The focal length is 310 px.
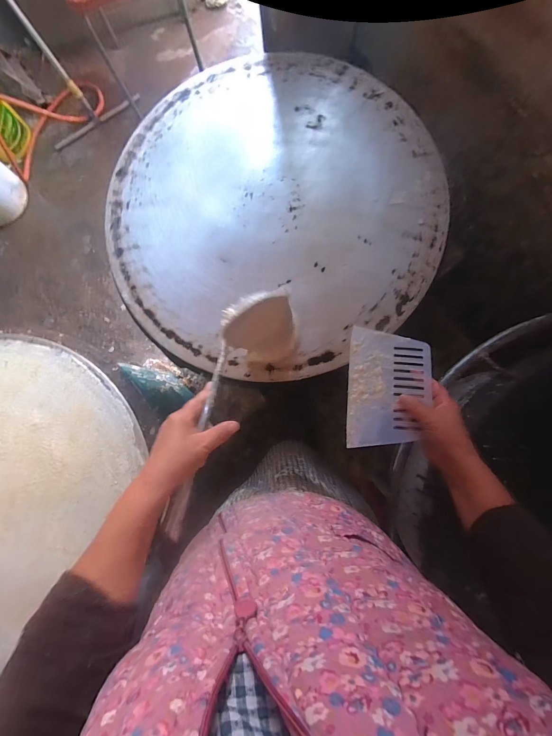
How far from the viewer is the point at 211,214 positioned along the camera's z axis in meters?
0.571

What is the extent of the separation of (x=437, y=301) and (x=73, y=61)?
2170mm

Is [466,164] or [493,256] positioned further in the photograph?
[493,256]

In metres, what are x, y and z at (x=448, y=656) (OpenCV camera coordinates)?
(0.091, 0.151, 0.160)

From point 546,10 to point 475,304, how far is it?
0.687 meters

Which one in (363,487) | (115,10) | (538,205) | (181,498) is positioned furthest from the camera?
(115,10)

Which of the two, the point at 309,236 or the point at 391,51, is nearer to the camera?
the point at 309,236

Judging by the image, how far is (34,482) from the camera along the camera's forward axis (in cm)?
56.0

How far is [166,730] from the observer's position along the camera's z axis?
0.472ft

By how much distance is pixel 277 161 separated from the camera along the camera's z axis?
574mm

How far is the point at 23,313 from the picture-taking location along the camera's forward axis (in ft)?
4.714

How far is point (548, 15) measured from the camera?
0.513m

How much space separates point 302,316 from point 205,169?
344mm

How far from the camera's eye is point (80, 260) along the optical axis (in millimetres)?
1416

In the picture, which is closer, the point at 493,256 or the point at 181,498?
the point at 181,498

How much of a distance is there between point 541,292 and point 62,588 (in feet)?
3.790

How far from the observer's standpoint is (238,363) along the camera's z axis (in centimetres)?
55.2

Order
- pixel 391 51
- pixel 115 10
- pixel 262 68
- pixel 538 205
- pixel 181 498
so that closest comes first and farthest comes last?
pixel 181 498 → pixel 262 68 → pixel 538 205 → pixel 391 51 → pixel 115 10

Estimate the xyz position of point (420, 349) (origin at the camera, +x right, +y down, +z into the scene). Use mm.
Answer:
(220, -28, 465)

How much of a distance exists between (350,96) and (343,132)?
0.081 meters

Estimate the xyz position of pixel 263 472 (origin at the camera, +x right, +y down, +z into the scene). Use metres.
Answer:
(-0.026, 0.222, 0.650)

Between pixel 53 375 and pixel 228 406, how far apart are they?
2.028 ft

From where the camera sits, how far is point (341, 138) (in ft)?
1.866
